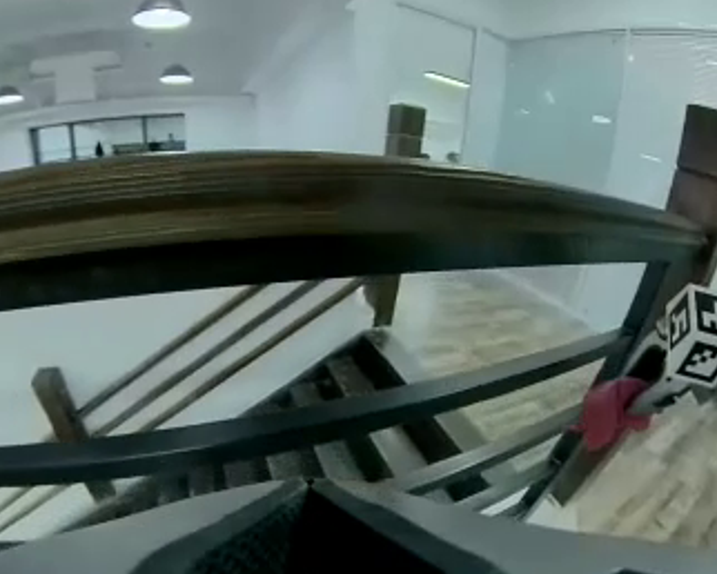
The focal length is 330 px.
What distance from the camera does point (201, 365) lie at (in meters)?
1.856

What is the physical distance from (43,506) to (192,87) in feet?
24.823

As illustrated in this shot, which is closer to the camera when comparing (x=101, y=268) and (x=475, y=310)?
(x=101, y=268)

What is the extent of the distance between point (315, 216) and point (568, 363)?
49.8cm

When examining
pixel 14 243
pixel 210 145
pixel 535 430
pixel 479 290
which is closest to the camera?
pixel 14 243

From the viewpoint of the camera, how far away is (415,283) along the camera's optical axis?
3.082 m

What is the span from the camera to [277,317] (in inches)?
76.74

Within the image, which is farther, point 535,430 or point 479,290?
point 479,290

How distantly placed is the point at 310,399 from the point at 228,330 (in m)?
0.655

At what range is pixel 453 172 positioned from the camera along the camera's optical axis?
24.4 centimetres

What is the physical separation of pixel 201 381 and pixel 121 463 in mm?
1878

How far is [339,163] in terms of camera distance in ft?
0.680

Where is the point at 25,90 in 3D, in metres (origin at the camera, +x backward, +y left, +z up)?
(-4.058, 5.954, 3.905)

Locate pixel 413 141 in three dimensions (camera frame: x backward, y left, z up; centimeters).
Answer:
(-177.7, -30.3, 78.6)

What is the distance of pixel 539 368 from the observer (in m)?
0.469

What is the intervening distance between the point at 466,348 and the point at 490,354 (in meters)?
0.162

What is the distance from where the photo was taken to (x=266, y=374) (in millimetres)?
2054

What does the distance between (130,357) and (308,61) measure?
353.6 cm

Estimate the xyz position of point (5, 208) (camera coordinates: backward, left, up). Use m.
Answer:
(-0.128, 0.193, 0.050)

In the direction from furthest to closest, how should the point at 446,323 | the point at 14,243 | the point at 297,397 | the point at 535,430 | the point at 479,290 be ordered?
the point at 479,290
the point at 446,323
the point at 297,397
the point at 535,430
the point at 14,243

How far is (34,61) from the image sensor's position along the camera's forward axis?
3.533 meters

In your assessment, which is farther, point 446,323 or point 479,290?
point 479,290

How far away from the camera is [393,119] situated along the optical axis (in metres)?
1.770
